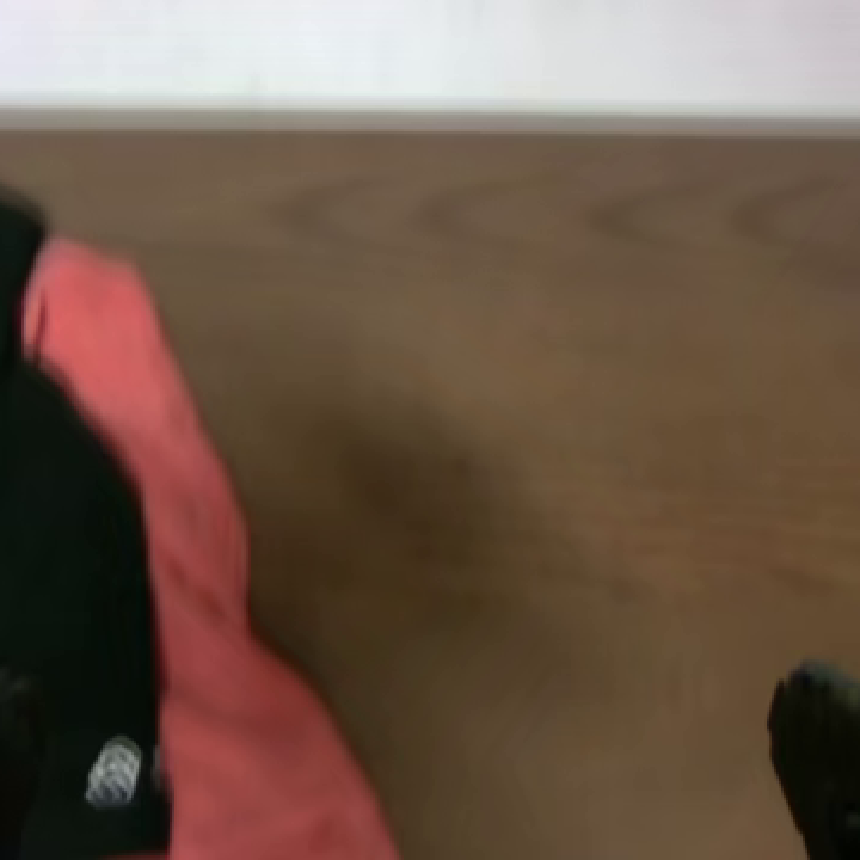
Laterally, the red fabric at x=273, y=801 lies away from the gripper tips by 51 millimetres to the left.
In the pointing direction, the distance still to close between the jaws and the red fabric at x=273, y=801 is 128 millimetres.
